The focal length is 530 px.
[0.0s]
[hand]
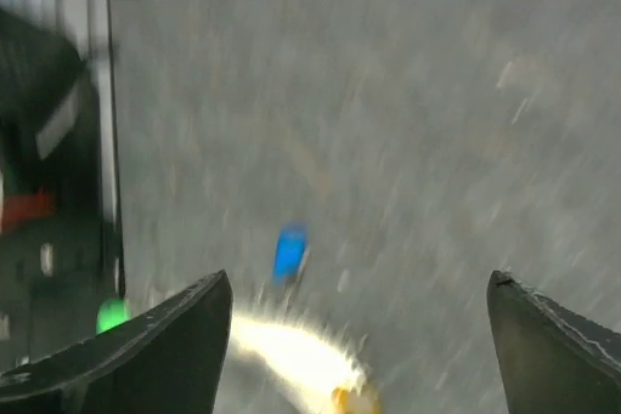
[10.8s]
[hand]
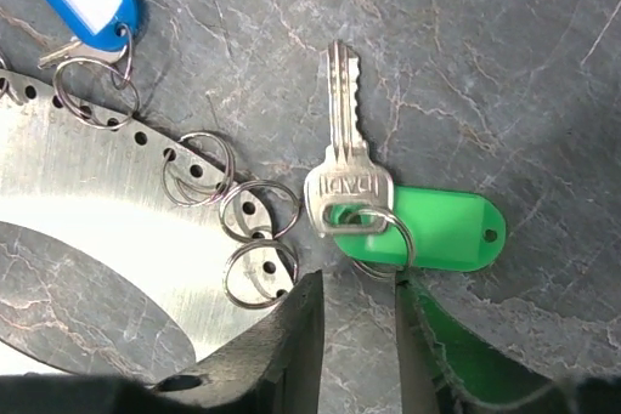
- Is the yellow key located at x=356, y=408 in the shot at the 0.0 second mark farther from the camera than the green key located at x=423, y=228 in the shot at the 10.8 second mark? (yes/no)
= Yes.
